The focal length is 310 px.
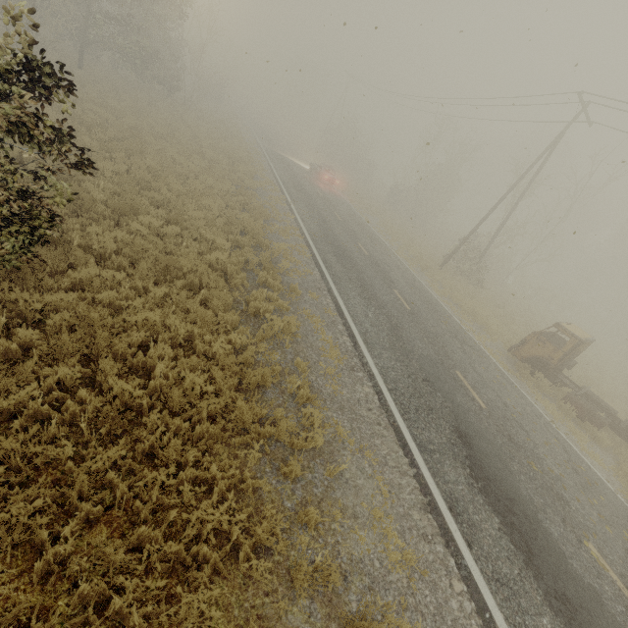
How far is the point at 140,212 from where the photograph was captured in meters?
9.95

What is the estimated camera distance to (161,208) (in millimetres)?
11203

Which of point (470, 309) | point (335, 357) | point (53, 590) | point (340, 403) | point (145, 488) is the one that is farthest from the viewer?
point (470, 309)

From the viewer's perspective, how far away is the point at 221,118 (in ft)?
112

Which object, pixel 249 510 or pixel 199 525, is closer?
pixel 199 525

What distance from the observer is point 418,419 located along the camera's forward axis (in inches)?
304

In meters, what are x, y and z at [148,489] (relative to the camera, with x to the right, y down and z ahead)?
(-2.27, 2.41, 4.32)

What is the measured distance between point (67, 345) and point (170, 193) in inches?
328

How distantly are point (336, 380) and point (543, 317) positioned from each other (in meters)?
25.0

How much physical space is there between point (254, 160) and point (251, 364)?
76.6ft

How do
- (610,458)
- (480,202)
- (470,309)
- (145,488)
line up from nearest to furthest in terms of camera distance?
1. (145,488)
2. (610,458)
3. (470,309)
4. (480,202)

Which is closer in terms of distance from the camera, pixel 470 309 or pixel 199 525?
pixel 199 525

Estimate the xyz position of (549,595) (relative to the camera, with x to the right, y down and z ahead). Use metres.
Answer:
(4.04, 4.83, 5.40)

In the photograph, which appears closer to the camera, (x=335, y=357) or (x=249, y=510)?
(x=249, y=510)

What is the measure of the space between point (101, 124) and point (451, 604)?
20.3 meters

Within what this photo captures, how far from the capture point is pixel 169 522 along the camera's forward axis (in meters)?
4.23

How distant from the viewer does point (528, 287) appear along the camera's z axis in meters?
32.2

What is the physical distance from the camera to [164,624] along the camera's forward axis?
11.4 feet

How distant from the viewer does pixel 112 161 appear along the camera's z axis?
12734 mm

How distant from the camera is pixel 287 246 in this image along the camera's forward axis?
1361 cm

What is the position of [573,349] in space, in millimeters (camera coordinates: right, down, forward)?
(10448, 1442, 12641)
